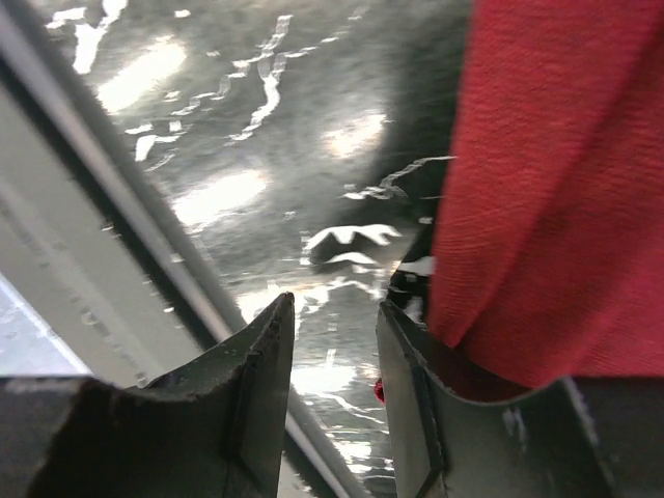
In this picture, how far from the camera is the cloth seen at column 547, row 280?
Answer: 11.9 cm.
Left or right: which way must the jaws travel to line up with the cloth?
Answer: Right.
